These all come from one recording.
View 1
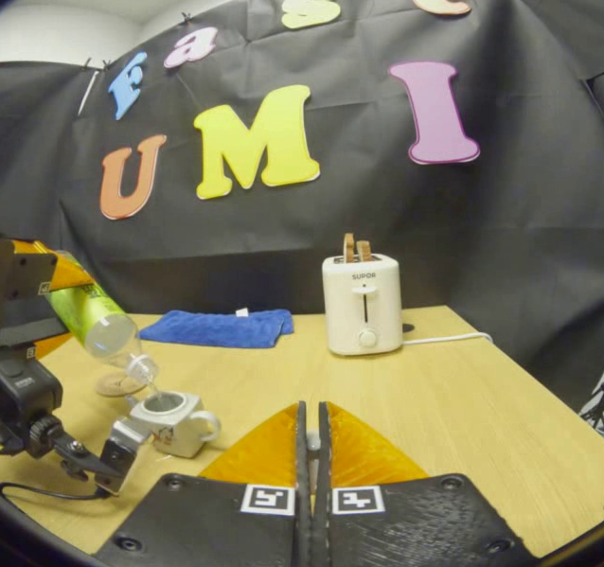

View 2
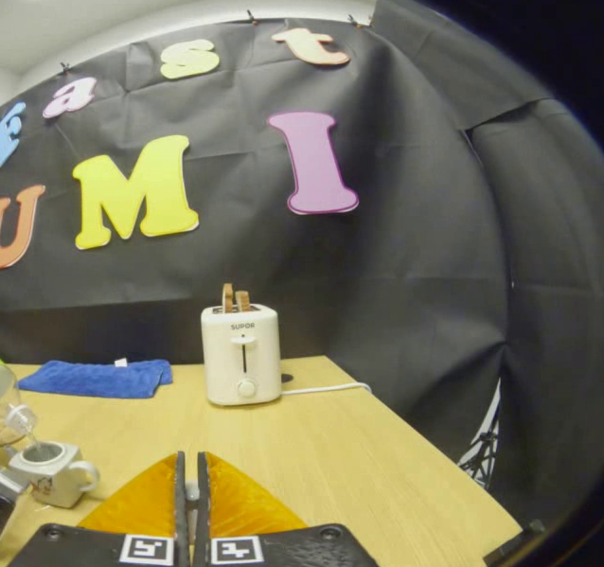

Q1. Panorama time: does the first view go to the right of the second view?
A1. no

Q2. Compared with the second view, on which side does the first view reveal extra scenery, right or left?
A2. left

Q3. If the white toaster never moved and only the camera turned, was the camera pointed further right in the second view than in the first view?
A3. yes

